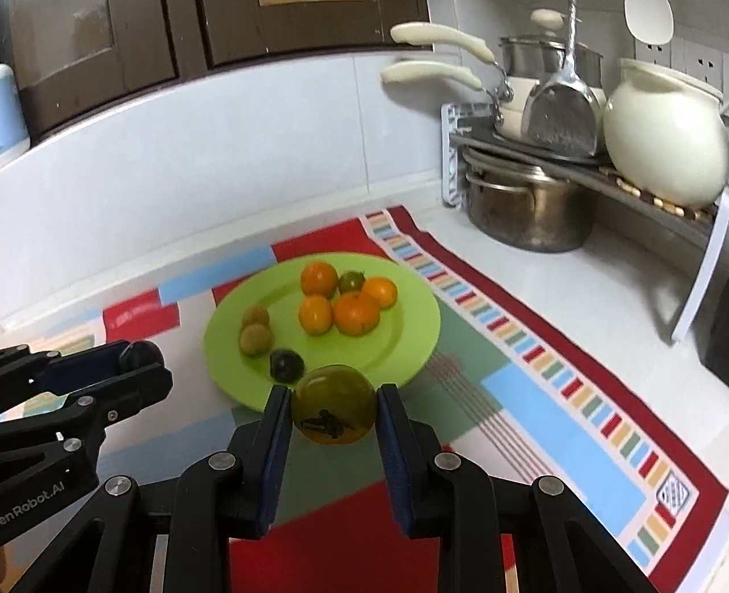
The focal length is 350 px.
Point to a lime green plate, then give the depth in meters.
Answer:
(409, 341), 0.296 meters

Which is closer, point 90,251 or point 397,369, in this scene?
point 397,369

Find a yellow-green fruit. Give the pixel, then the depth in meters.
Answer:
[334, 404], 0.110 meters

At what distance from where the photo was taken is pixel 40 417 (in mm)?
76

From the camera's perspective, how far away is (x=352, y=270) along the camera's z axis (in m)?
0.389

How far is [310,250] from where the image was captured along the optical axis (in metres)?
0.440

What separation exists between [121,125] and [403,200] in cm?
39.6

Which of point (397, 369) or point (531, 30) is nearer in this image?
point (397, 369)

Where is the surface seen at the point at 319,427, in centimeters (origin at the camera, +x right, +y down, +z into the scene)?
(-1.4, 4.3, 11.0)

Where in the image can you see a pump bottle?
[0, 106]

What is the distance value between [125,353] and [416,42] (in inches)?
17.04

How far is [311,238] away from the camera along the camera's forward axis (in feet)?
1.490

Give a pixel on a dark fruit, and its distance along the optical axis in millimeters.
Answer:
[287,364], 266 millimeters

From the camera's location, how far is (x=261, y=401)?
0.812ft

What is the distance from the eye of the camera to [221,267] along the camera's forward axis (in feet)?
1.369

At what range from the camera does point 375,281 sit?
1.106 ft

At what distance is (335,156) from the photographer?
445 mm

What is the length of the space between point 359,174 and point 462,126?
6.68 inches

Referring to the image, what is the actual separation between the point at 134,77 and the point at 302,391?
458mm

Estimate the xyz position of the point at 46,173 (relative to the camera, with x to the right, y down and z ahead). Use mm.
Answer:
(-365, -146, 265)
